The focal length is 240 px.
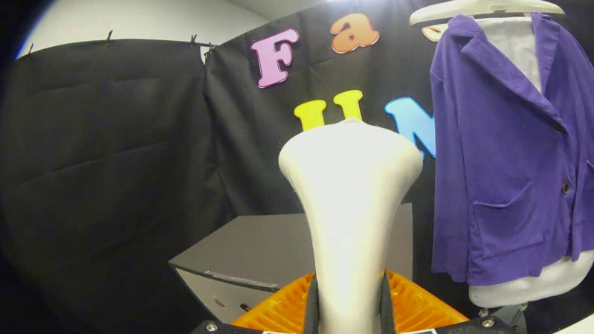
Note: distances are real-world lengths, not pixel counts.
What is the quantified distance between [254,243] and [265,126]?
0.743 m

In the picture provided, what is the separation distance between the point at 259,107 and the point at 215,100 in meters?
0.269

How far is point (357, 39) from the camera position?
37.20 inches

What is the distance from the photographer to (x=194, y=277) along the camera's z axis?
468 mm

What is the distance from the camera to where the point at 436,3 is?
742 millimetres

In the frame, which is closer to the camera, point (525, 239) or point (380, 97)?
point (525, 239)

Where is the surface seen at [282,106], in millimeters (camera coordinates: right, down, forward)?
(-79, -327, 1132)

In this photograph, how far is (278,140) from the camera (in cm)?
114.2

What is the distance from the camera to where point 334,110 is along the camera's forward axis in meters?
1.043

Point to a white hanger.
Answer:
[487, 2]

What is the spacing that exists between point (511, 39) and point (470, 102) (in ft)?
0.622

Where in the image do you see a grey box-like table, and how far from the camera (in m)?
[250, 256], 0.479 m

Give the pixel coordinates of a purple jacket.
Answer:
[522,158]

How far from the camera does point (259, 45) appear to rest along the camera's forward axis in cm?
112.8

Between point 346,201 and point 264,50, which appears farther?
point 264,50

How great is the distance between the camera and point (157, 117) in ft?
3.353

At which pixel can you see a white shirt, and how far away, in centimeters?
(518, 50), 25.1 centimeters

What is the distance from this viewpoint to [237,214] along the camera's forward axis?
124.6 centimetres

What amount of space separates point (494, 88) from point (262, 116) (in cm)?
99.9

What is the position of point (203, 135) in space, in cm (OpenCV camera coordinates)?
(-50.1, -18.9, 121.4)

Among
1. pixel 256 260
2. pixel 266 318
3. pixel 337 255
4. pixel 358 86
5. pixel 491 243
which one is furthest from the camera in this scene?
pixel 358 86

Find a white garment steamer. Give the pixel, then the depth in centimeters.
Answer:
[349,210], 12.1 centimeters
